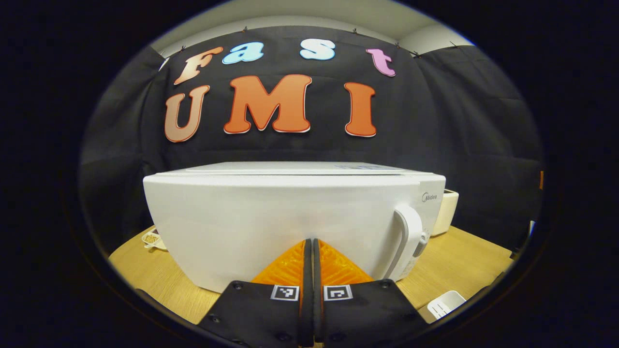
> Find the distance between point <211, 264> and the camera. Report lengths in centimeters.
Around 13.5 cm.
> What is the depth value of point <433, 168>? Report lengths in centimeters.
Looks like 73.6 cm.
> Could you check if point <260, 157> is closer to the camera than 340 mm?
No.
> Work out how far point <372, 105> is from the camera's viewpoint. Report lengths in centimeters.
65.3 cm, roughly.
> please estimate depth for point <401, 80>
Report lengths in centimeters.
It's about 63.7 cm away.
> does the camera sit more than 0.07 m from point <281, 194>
Yes.
